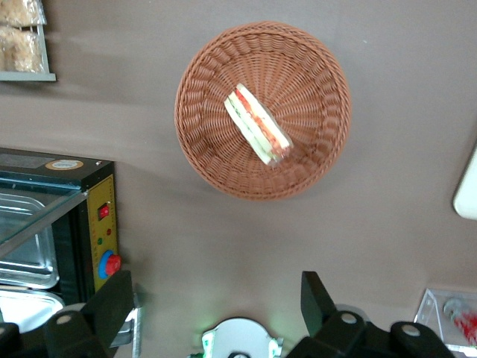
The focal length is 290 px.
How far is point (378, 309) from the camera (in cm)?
66.8
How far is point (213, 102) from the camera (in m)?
0.518
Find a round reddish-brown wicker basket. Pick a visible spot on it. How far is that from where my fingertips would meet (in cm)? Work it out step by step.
Where the fingertips would meet: at (219, 275), depth ≈ 16.3 cm
Round reddish-brown wicker basket: at (294, 74), depth ≈ 49.1 cm
Ahead = object depth − fingertip depth = 49.1 − 16.3 = 32.8 cm
Right of the fingertips ≈ 10.3 cm
Down from the fingertips ≈ -23.6 cm
Total distance = √(ahead² + right² + down²) = √(32.8² + 10.3² + (-23.6)²) = 41.7 cm
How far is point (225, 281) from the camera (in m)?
0.670
